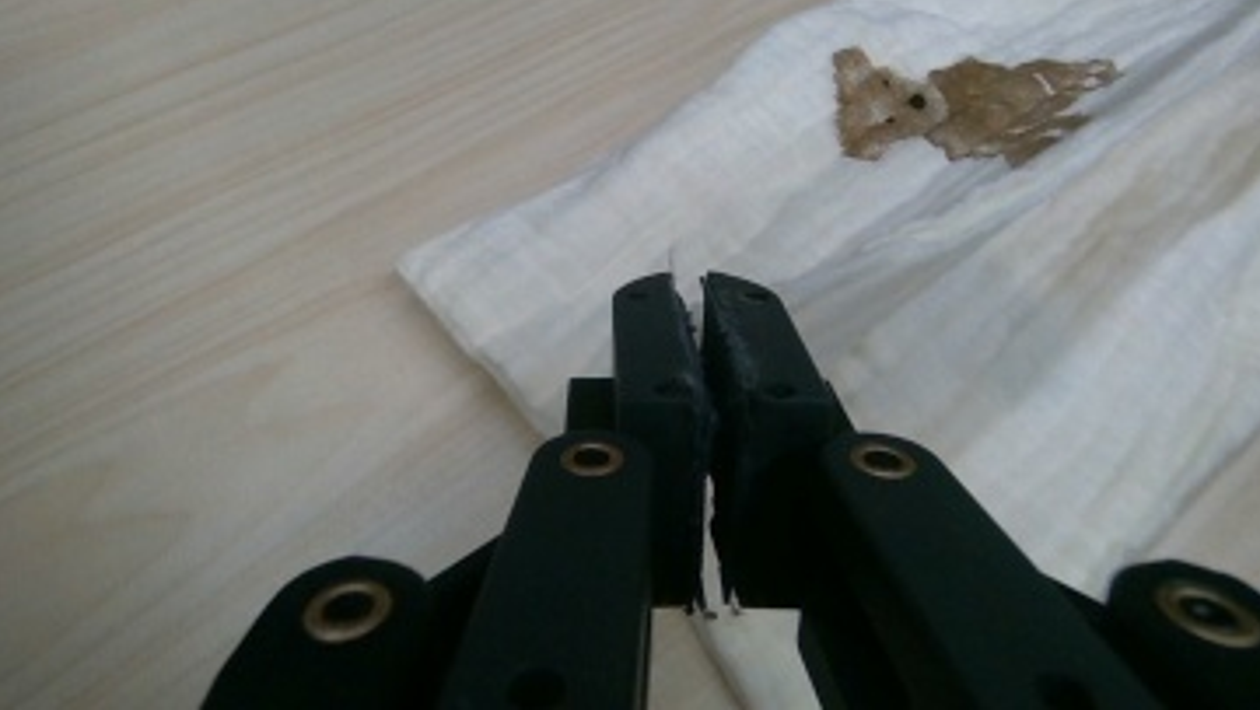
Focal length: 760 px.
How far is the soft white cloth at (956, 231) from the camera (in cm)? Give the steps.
True size ~ 16.4 cm
Edge pixels: (819, 9), (1148, 541)
Apparent size = sqrt((1148 - 819)**2 + (541 - 9)**2) = 626 px
Distance from the camera = focal length * true size / apparent size = 760 * 16.4 / 626 = 19.9 cm
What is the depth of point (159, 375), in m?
0.178
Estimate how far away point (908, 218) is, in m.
0.195
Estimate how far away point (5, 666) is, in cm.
14.6
